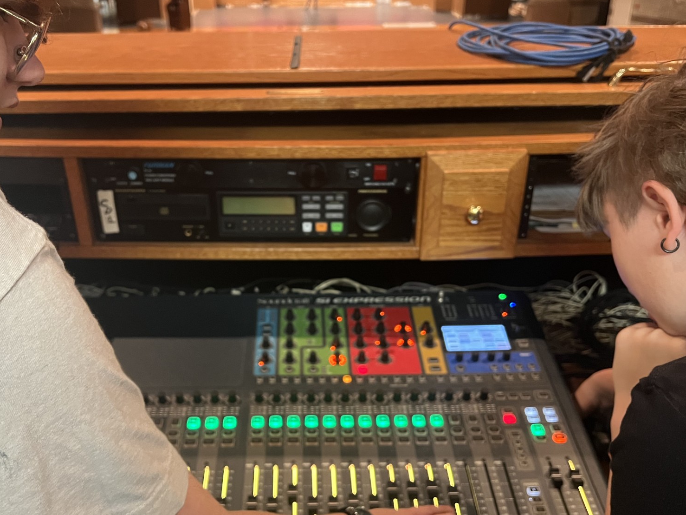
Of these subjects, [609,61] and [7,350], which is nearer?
[7,350]

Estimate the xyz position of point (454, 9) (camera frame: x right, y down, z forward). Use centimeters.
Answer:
(21, -47, 126)

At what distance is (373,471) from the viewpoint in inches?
31.1

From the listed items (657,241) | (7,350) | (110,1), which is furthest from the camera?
(110,1)

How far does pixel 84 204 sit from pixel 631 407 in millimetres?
782

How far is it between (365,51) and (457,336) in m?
0.46

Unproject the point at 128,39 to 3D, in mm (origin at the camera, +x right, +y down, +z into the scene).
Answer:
(-374, -378, 1118)

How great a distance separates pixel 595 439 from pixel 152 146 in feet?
2.50

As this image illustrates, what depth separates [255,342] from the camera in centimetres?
99

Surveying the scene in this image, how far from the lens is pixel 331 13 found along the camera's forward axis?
1257mm

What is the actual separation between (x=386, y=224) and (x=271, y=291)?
388 mm

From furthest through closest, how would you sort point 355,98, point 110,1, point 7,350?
point 110,1 > point 355,98 > point 7,350

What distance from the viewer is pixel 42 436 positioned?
367mm

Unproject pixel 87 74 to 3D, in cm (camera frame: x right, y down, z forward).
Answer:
(-36, -26, 90)

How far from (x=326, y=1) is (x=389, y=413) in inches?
31.6

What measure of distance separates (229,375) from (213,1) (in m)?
0.75

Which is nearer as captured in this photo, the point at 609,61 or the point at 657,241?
the point at 657,241

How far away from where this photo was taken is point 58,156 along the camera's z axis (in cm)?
92

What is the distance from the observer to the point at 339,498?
0.75m

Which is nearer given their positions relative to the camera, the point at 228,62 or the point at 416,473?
the point at 416,473

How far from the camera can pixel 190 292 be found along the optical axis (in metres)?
1.29

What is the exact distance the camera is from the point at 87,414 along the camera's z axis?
38 centimetres

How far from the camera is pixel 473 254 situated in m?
0.99
